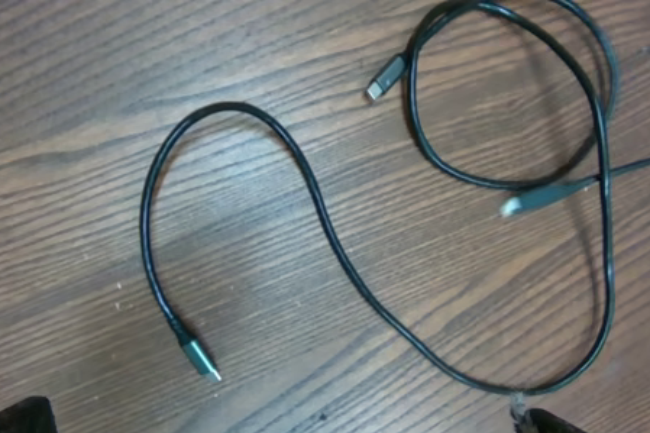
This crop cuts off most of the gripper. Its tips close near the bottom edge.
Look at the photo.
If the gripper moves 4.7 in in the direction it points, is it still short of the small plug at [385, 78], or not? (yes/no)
yes
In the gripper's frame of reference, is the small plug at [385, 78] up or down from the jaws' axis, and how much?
up by 1.9 in
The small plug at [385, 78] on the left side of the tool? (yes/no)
no
